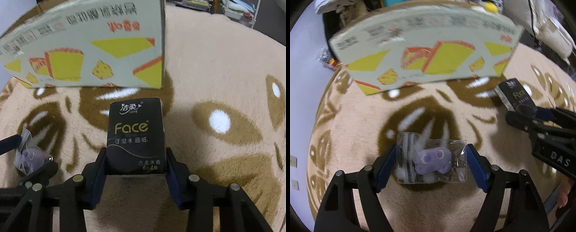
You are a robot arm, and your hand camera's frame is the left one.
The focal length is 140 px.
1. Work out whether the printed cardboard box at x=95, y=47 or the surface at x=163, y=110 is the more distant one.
the surface at x=163, y=110
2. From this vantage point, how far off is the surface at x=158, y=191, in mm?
113 mm
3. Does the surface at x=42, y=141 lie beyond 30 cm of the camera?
no
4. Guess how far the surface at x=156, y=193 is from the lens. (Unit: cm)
11.3 cm
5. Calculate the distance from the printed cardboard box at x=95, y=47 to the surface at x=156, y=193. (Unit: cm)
13.6 cm
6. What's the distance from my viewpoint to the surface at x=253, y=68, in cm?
16.0 cm
